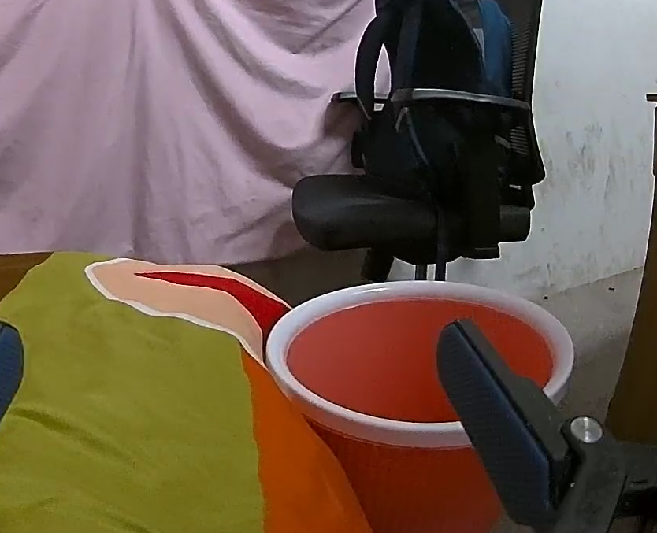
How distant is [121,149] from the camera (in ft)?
3.574

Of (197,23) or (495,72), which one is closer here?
(495,72)

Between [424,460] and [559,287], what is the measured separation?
5.414 ft

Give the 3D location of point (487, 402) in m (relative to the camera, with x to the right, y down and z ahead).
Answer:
(0.034, 0.029, 0.096)

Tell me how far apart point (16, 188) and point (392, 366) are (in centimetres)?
100.8

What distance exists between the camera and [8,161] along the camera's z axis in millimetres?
976

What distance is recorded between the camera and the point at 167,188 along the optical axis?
1.144 metres

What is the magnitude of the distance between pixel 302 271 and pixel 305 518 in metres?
1.151

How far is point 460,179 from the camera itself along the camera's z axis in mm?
752

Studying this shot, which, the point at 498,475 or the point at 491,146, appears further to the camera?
the point at 491,146

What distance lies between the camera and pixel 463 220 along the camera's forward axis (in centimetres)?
76.5

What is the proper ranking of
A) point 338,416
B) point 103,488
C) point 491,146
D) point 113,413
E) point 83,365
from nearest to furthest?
point 103,488 → point 113,413 → point 83,365 → point 338,416 → point 491,146

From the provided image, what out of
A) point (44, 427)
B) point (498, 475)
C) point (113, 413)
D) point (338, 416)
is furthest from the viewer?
point (338, 416)

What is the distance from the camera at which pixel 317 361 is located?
48.9cm

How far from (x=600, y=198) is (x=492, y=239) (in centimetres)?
125.5

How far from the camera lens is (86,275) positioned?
0.413 m

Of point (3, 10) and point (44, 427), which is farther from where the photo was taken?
point (3, 10)

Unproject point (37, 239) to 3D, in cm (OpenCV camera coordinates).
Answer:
(-72.9, -4.9, 106.4)

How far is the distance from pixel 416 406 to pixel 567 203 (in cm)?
137.7

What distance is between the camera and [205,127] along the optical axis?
1.135 meters

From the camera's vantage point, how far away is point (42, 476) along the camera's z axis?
0.582 feet

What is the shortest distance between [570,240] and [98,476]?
5.986 feet

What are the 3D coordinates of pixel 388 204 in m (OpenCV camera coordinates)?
(0.106, -0.105, 0.832)
